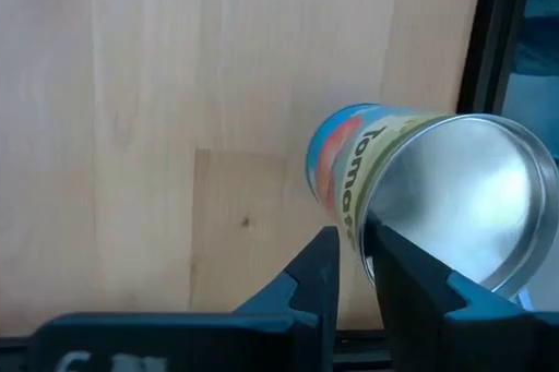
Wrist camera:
[request] The black rod left of the gripper? Write 1 for yes and 0 for no.
[reply] 0
[request] How far should I advance the hand so its fingertips are level with the black rod? (Unit: cm) Leave out the unit.
[reply] 10.2
